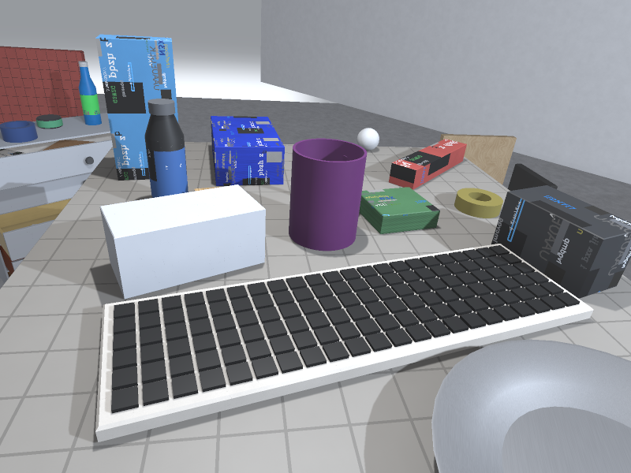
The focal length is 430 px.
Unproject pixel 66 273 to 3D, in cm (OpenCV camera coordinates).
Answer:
(-24.5, 3.7, 42.8)

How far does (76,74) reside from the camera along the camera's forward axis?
73.64 inches

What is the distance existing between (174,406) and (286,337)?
0.320 feet

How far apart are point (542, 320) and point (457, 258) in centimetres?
10.9

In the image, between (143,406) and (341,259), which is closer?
(143,406)

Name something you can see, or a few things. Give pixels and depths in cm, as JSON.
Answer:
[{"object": "box", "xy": [427, 163], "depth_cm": 69.6}, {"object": "ball", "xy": [368, 139], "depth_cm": 81.6}]

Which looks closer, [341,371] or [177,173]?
[341,371]

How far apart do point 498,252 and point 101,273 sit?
1.396 ft

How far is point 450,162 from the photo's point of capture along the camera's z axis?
0.777 m

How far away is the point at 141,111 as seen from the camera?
597 millimetres

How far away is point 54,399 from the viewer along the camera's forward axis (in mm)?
301

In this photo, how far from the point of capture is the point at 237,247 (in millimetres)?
442

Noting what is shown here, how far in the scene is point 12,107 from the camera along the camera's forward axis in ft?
6.219

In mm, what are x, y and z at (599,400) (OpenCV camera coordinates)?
(213, 123, 326)

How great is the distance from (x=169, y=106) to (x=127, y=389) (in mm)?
338

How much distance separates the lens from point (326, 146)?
52.4cm

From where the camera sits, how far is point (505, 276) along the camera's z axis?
45.3 centimetres
